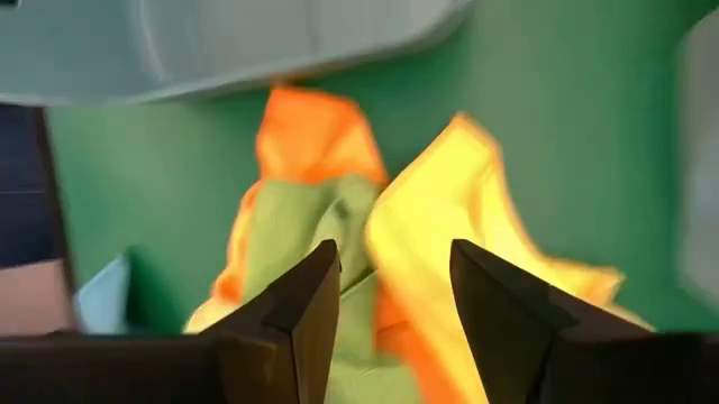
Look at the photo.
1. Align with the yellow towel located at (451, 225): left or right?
Right.
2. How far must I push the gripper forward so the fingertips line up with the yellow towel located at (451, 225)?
101 millimetres from the fingertips.
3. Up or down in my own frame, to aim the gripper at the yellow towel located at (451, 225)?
You'd move down.
